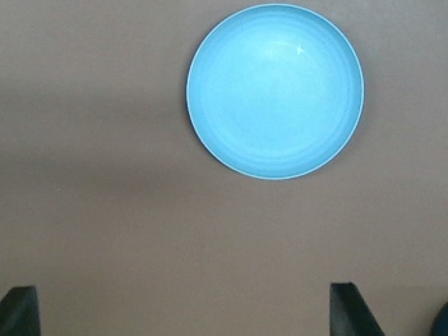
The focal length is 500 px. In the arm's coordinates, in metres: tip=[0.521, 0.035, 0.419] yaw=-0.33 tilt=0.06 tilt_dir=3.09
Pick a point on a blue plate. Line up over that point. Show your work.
Blue plate: at (275, 91)
Where the gripper would land: (226, 113)
Offset right in the picture ≈ 0.058 m
Offset up in the picture ≈ 0.026 m
Picture right, in the arm's axes = (cos(yaw), sin(yaw)) = (cos(-0.33), sin(-0.33)) = (0.946, -0.324)
Picture up, in the arm's axes = (-sin(yaw), cos(yaw)) = (0.324, 0.946)
Move = offset right × picture right + offset up × picture up = 0.058 × (0.946, -0.324) + 0.026 × (0.324, 0.946) = (0.063, 0.006) m
New position = tip + move = (0.521, 0.035) + (0.063, 0.006) = (0.584, 0.041) m
Length of the move = √(0.063² + 0.006²) = 0.063 m
Already lined up (within 0.02 m)? 0.063 ≥ 0.02, so no
